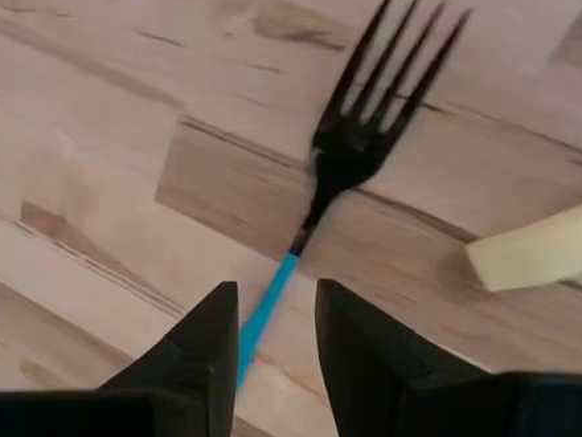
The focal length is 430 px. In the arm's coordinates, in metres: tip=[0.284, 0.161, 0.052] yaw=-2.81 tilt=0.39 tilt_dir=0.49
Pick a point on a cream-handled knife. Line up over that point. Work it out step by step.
Cream-handled knife: at (564, 236)
Where the gripper would land: (322, 213)
Error right in the picture ~ 0.075 m
Error up in the picture ~ 0.005 m (measured in the arm's xy plane; from this camera angle, the point appears below the landing spot)
Picture right, in the arm's axes = (cos(yaw), sin(yaw)) = (cos(-2.81), sin(-2.81)) = (-0.946, -0.326)
Picture up, in the arm's axes = (-sin(yaw), cos(yaw)) = (0.326, -0.946)
Move = error right * picture right + error up * picture up = 0.075 * (-0.946, -0.326) + 0.005 * (0.326, -0.946) = (-0.069, -0.029) m
Target = tip + move = (0.284, 0.161) + (-0.069, -0.029) = (0.215, 0.132) m
Length of the move = sqrt((-0.069)**2 + (-0.029)**2) = 0.075 m
Lined up to begin with (within 0.02 m)? 0.075 >= 0.02, so no
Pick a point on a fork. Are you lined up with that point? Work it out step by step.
Fork: at (347, 146)
Where the gripper would land: (322, 213)
Error right in the picture ~ 0.006 m
Error up in the picture ~ 0.026 m
Picture right, in the arm's axes = (cos(yaw), sin(yaw)) = (cos(-2.81), sin(-2.81)) = (-0.946, -0.326)
Picture up, in the arm's axes = (-sin(yaw), cos(yaw)) = (0.326, -0.946)
Move = error right * picture right + error up * picture up = 0.006 * (-0.946, -0.326) + 0.026 * (0.326, -0.946) = (0.003, -0.027) m
Target = tip + move = (0.284, 0.161) + (0.003, -0.027) = (0.287, 0.134) m
Length of the move = sqrt(0.003**2 + (-0.027)**2) = 0.027 m
Lined up (within 0.02 m)? 0.027 >= 0.02, so no
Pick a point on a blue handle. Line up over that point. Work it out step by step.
Blue handle: at (269, 309)
Where the gripper would land: (322, 213)
Error right in the picture ~ -0.018 m
Error up in the picture ~ -0.047 m
Picture right, in the arm's axes = (cos(yaw), sin(yaw)) = (cos(-2.81), sin(-2.81)) = (-0.946, -0.326)
Picture up, in the arm's axes = (-sin(yaw), cos(yaw)) = (0.326, -0.946)
Move = error right * picture right + error up * picture up = -0.018 * (-0.946, -0.326) + (-0.047) * (0.326, -0.946) = (0.002, 0.050) m
Target = tip + move = (0.284, 0.161) + (0.002, 0.050) = (0.286, 0.211) m
Length of the move = sqrt(0.002**2 + 0.050**2) = 0.050 m
Lined up to begin with (within 0.02 m)? 0.050 >= 0.02, so no
